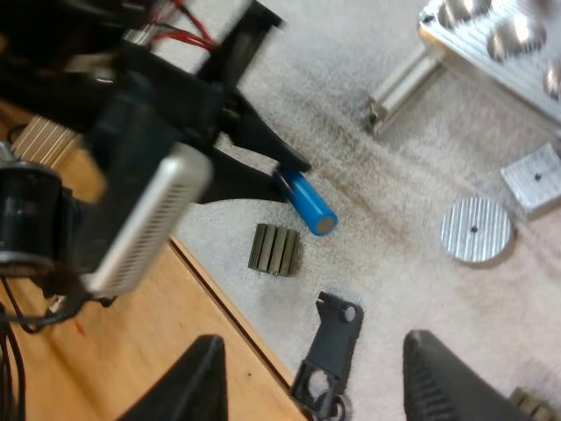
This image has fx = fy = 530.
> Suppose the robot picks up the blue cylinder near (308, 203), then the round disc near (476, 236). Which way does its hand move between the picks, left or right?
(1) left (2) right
(2) right
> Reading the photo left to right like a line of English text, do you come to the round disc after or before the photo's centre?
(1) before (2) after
(2) after
